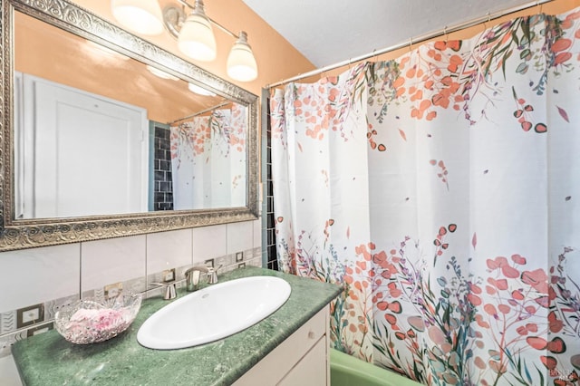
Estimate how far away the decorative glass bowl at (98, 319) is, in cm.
64.5
